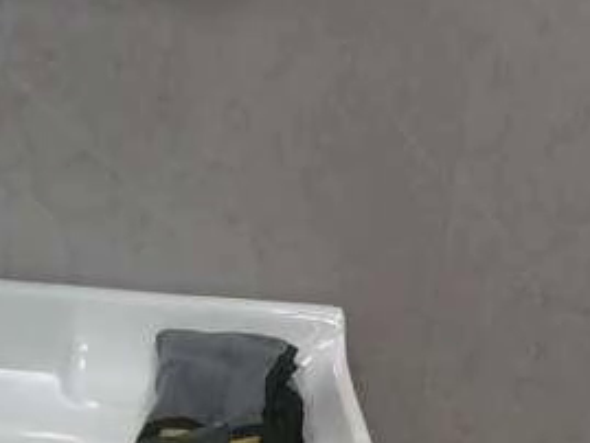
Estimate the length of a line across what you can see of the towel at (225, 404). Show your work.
True size ≈ 10.4 cm
Endpoints: (152, 400), (303, 410)
Apparent size = √((303 - 152)² + (410 - 400)²) = 151 px
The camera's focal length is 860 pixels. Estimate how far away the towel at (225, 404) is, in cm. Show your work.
Distance from the camera = focal length · true size / apparent size = 860 · 10.4 / 151 = 59.2 cm
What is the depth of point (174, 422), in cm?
56.5
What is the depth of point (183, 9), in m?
0.673
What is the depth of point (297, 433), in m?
0.579
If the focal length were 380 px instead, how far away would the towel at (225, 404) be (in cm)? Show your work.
Distance from the camera = focal length · true size / apparent size = 380 · 10.4 / 151 = 26.2 cm
